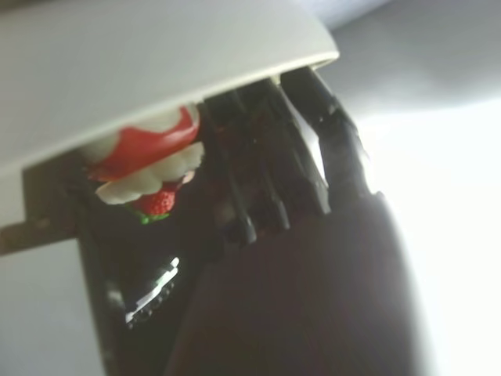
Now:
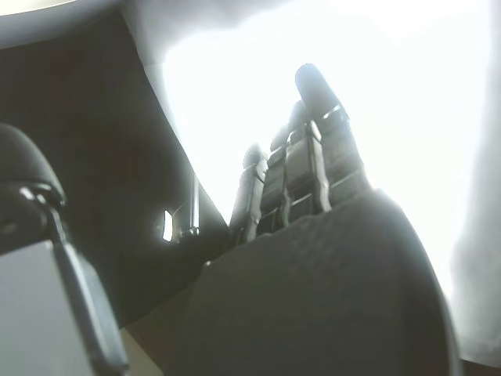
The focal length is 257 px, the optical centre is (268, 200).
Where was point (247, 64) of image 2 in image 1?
[471, 160]
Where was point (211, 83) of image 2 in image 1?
[382, 173]
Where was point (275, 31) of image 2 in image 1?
out of view
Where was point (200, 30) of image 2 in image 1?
[377, 103]
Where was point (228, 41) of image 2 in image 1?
[433, 123]
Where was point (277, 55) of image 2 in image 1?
out of view
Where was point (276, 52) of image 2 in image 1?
out of view
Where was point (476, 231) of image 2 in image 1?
out of view
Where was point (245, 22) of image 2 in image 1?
[486, 96]
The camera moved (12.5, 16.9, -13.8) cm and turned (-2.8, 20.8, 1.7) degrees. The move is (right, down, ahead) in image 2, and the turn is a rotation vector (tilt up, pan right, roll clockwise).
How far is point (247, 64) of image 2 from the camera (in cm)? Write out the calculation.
In image 1: (471, 160)
Lens distortion: small
With the camera's turn undone = (471, 160) rotated by (2.8, -20.8, -1.7) degrees = (349, 151)
Parallax in x = 349 - 247 = 102 px
Pixels from centre = 349 - 268 = 81 px
Depth = (focal length * move right - pixels from centre * move ahead) / parallax = (257 * 12.5 - 81 * (-13.8)) / 102 = (3212.5 - (-1117.8)) / 102 = 4330.3 / 102 = 42.5 cm
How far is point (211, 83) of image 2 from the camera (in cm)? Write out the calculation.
In image 1: (382, 173)
Lens distortion: small
With the camera's turn undone = (382, 173) rotated by (2.8, -20.8, -1.7) degrees = (281, 161)
Parallax in y = 161 - 83 = 78 px
Pixels from centre = 161 - 200 = -39 px
Depth = (focal length * move down - pixels from centre * move ahead) / parallax = (257 * 16.9 - (-39) * (-13.8)) / 78 = (4343.3 - 538.2) / 78 = 3805.1 / 78 = 48.8 cm
